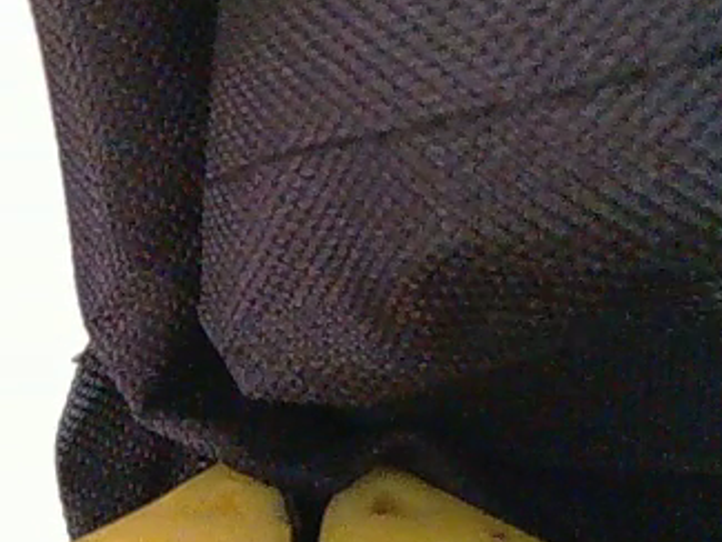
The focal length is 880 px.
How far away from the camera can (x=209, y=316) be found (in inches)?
3.40

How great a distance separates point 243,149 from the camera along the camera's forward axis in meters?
0.078

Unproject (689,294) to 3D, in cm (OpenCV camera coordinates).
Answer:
(2.5, 0.2, 6.8)

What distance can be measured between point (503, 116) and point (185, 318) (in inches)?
1.62

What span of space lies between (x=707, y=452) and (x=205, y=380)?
49 mm

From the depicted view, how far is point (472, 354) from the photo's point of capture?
77 millimetres

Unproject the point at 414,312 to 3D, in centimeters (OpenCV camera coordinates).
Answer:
(0.4, 0.3, 7.5)

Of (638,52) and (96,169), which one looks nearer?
(638,52)

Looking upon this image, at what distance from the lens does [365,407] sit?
0.089m

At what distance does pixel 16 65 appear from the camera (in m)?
0.219

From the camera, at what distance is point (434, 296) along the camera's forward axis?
73 millimetres

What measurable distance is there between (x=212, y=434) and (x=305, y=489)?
1.1cm

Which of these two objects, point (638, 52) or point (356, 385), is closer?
point (638, 52)

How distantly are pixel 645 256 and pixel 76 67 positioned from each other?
53 mm

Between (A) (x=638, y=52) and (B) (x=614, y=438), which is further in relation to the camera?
(B) (x=614, y=438)

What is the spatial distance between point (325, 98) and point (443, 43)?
11mm

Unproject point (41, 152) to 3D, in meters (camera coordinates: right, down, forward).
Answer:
(-0.082, -0.030, 0.218)

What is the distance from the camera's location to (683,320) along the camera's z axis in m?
0.072

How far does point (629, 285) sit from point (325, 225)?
0.082 feet

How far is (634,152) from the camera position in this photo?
2.43 inches

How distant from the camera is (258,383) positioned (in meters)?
0.086
